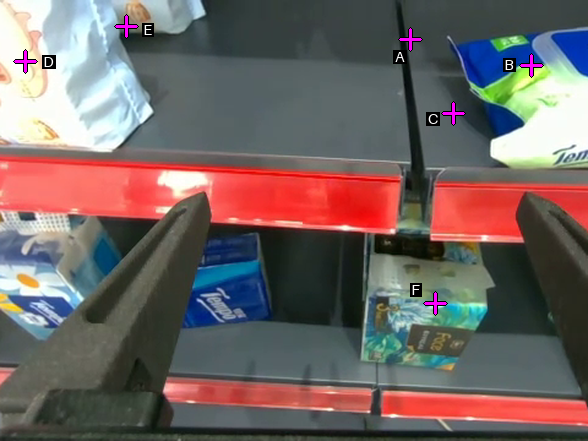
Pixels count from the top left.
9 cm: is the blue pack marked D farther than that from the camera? yes
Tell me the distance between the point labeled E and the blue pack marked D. ~19.2 cm
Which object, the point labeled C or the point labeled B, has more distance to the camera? the point labeled C
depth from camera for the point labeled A ~36.1 cm
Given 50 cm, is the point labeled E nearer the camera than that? yes
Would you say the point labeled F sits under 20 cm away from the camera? no
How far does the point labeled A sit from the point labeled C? ~11.8 cm
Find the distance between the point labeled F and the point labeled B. ~27.2 cm
